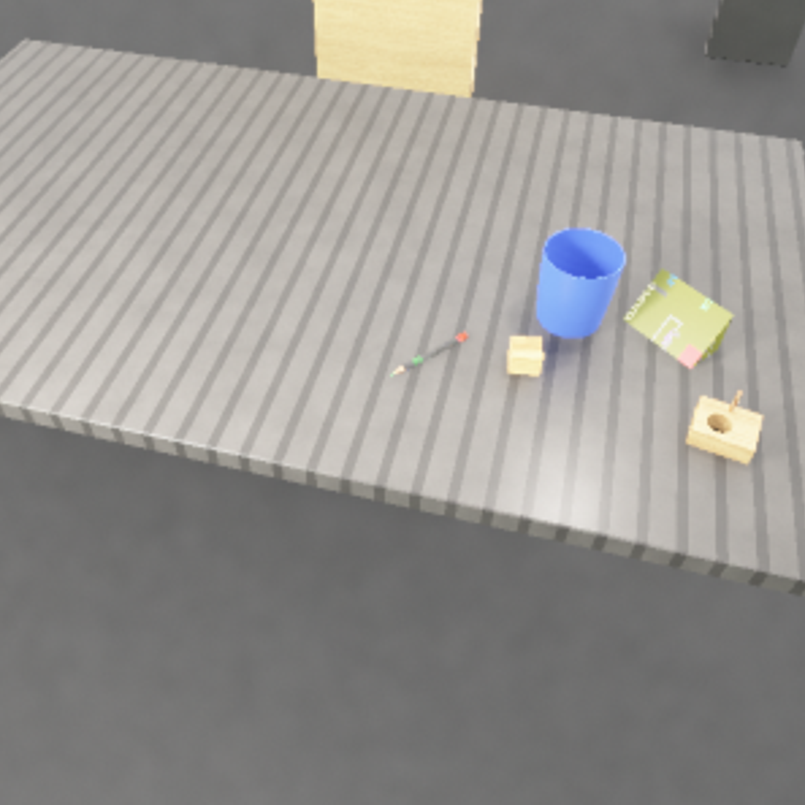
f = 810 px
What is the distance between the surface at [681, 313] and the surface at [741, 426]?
6.3 inches
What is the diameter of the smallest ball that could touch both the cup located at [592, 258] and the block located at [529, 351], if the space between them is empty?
1.5 inches
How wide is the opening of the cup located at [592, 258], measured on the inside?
3.4 inches
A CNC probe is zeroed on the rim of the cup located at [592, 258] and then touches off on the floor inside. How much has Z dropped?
3.6 inches
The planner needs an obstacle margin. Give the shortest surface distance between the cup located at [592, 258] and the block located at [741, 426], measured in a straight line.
5.7 inches
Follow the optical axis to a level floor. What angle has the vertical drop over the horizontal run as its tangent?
50°
